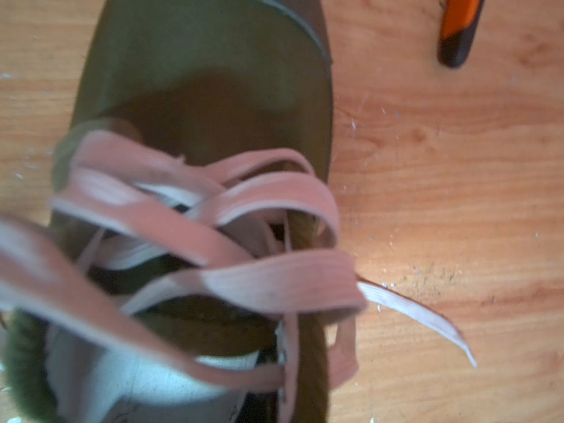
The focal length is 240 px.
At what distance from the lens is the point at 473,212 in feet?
0.569

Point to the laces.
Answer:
[204,226]

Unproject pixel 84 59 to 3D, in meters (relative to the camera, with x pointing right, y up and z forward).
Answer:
(-0.100, 0.072, 0.116)

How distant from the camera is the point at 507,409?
199 millimetres

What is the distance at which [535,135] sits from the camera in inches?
7.01

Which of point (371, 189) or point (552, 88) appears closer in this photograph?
point (371, 189)

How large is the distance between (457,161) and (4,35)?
0.871 ft

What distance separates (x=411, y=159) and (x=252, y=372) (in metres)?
0.152

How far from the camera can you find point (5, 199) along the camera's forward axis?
116 mm

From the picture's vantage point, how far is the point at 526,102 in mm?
174

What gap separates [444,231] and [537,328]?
0.122 metres

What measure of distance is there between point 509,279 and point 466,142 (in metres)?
0.107

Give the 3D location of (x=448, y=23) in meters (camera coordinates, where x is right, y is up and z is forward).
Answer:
(0.105, 0.111, 0.148)

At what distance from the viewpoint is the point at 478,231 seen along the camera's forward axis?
17.6cm

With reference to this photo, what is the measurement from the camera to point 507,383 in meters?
0.196

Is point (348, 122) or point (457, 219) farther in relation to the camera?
point (457, 219)

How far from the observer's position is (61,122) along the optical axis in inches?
4.63

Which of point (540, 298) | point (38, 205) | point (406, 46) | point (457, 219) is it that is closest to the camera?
point (38, 205)
